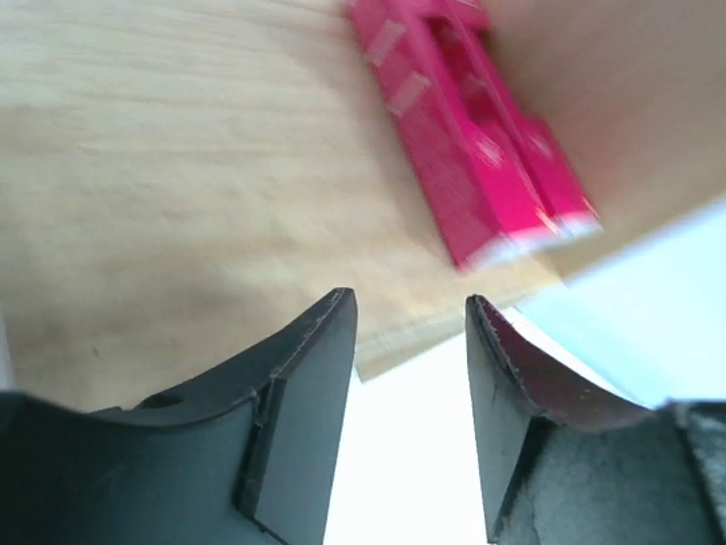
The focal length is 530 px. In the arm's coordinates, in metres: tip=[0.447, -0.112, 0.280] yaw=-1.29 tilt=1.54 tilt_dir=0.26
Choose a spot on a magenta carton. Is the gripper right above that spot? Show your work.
Magenta carton: pixel (505, 197)
Going straight down, the gripper lands at: (332, 360)
Error right in the picture ≈ 0.052 m
Error up in the picture ≈ 0.076 m
Picture right, in the arm's axes = (cos(yaw), sin(yaw)) = (cos(-1.29), sin(-1.29)) = (0.277, -0.961)
Picture up, in the arm's axes = (-sin(yaw), cos(yaw)) = (0.961, 0.277)
Move = error right × picture right + error up × picture up = 0.052 × (0.277, -0.961) + 0.076 × (0.961, 0.277) = (0.087, -0.029) m
New position = tip + move = (0.447, -0.112) + (0.087, -0.029) = (0.534, -0.141) m
Length of the move = √(0.087² + (-0.029)²) = 0.092 m
Lined up (within 0.02 m)? 0.092 ≥ 0.02, so no
